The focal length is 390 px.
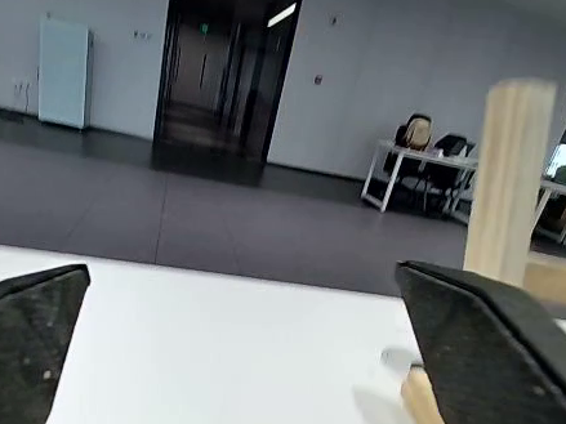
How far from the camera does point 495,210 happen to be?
26.3 cm

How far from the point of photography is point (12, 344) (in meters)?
0.064

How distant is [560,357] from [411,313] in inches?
1.39

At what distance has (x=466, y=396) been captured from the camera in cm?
6.6

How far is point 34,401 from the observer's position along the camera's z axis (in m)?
0.068

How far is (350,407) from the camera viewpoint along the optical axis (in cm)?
28.9

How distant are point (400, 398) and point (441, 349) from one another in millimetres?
281

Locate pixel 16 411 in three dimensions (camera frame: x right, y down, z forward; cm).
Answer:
(-4.7, 3.5, 6.3)

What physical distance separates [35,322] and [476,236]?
0.273 metres

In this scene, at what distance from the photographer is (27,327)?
6.9 cm

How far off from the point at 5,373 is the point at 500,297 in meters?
0.085

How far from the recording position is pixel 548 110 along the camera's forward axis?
0.830 feet

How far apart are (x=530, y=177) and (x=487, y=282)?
0.219 meters

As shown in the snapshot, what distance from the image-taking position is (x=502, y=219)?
25.9 cm

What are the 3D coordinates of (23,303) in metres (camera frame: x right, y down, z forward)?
(-0.048, 0.017, 0.069)

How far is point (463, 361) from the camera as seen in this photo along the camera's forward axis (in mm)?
68

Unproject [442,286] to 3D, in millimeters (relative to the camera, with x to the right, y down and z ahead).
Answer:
(31, 15, 76)
